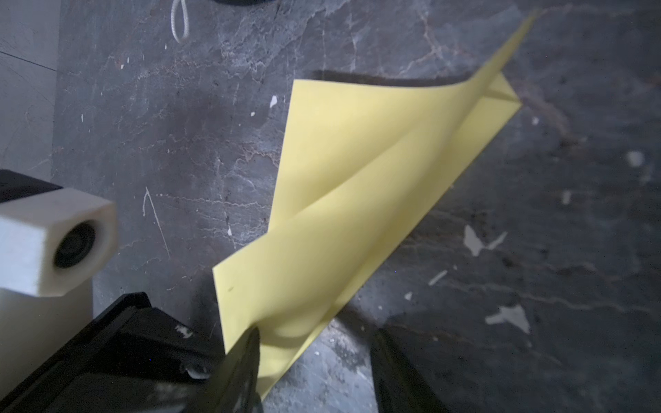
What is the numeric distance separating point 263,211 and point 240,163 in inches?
1.29

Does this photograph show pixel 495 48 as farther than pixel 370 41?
No

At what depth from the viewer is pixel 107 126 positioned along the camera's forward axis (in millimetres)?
254

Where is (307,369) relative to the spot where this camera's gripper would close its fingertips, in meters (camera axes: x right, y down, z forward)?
(-0.003, 0.025, 0.021)

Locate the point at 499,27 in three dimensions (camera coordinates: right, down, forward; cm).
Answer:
(6.0, -5.5, 7.6)

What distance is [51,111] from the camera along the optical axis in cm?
40.8

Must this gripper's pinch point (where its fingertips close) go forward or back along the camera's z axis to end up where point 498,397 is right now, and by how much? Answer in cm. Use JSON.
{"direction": "back", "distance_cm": 1.8}

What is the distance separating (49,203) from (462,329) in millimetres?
159

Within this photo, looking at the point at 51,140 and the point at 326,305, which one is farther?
the point at 51,140

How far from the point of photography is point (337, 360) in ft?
0.351

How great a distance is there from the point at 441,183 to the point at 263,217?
0.090m

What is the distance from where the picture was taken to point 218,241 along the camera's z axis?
0.152 metres

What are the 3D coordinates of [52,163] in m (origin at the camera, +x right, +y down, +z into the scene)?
(-0.434, -0.068, 0.381)

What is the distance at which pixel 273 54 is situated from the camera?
0.127m

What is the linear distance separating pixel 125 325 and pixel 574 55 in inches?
8.52

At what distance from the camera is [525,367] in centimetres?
7.3

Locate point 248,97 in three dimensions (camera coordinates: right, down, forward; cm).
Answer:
(-4.0, -6.1, 13.7)

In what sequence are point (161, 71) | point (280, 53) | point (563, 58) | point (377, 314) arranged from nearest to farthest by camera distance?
point (563, 58) → point (377, 314) → point (280, 53) → point (161, 71)

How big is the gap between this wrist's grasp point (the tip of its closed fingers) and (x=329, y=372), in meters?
0.028

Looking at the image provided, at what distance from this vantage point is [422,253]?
0.088 metres

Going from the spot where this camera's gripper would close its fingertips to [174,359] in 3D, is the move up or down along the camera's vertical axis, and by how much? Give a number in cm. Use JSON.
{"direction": "down", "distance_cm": 2.9}

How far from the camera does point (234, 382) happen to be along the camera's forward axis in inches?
2.65

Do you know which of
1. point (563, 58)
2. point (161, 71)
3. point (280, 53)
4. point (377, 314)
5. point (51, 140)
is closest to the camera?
point (563, 58)

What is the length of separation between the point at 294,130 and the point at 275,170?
0.023 meters

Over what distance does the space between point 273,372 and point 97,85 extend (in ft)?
1.151

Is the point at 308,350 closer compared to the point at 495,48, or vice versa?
the point at 495,48

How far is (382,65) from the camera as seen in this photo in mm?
96
